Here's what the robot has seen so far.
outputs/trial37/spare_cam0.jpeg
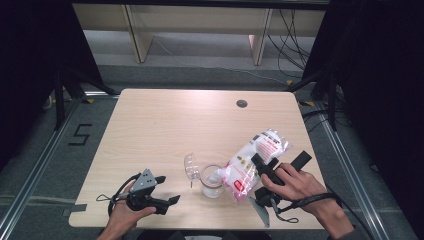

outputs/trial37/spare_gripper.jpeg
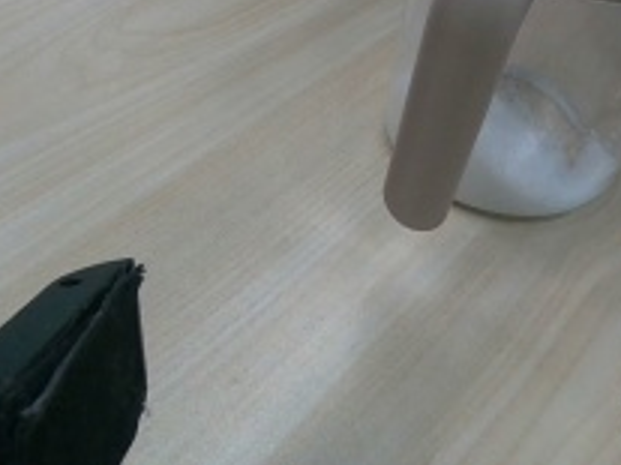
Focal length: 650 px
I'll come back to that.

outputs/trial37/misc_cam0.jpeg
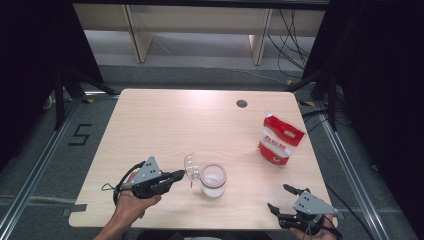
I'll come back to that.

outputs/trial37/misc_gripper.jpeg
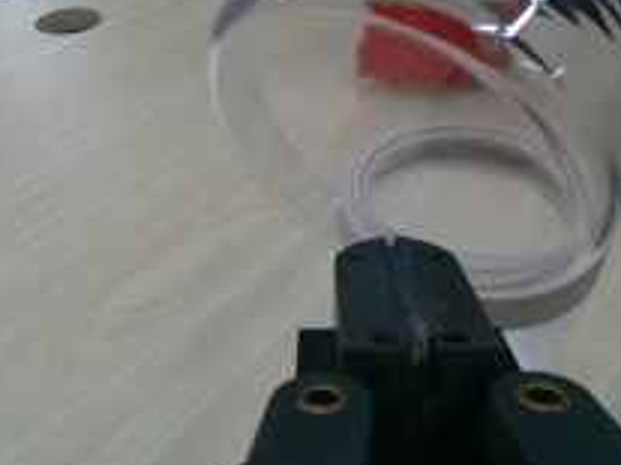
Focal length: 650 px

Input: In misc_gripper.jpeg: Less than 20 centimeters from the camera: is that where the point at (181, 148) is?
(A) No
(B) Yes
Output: (A)
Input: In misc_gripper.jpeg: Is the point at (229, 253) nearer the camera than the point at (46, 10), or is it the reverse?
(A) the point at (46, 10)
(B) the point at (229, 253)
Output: (B)
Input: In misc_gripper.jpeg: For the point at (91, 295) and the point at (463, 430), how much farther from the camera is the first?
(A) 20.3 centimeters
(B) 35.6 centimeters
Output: (A)
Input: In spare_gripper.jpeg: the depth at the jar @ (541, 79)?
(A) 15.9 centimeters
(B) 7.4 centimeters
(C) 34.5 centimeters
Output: (A)
